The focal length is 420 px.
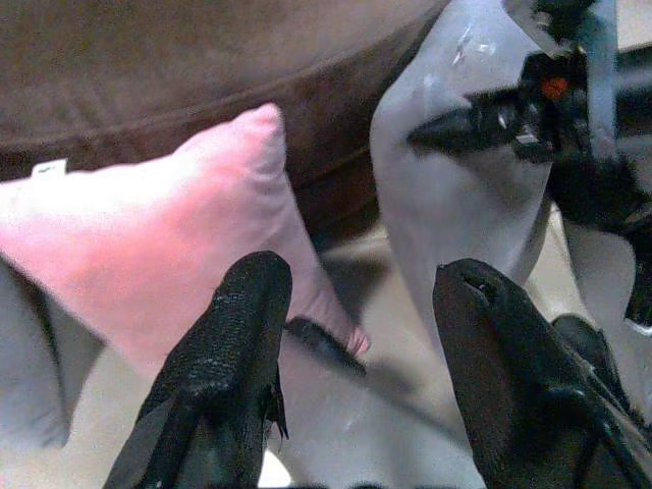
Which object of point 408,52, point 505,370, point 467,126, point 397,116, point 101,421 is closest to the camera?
point 505,370

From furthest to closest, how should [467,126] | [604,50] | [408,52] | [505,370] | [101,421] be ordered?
[101,421]
[408,52]
[467,126]
[604,50]
[505,370]

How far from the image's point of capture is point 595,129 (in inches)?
8.99

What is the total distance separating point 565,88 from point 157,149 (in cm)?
30.5

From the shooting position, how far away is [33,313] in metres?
0.541

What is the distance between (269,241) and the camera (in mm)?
352

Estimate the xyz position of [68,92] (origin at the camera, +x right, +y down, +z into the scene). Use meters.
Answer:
(-0.197, -0.115, 0.308)

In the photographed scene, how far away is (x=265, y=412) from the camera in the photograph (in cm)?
7.1

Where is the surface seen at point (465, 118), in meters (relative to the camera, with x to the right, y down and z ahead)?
(0.089, -0.084, 0.273)

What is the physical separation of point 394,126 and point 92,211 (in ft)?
0.774

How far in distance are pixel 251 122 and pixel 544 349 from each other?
10.52 inches

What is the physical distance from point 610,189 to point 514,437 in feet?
1.170

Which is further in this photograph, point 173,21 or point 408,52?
point 408,52

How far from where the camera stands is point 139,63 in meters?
0.304

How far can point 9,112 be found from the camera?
31.5 centimetres

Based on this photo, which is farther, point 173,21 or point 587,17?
point 173,21

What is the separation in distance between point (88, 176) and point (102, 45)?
9.7 centimetres

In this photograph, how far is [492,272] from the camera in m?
0.086

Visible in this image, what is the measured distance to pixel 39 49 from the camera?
0.979 ft

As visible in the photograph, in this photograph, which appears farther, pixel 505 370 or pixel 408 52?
pixel 408 52

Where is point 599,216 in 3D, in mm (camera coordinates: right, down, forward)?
(239, -25, 366)

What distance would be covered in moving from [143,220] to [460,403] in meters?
0.269

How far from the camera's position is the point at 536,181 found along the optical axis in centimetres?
35.1
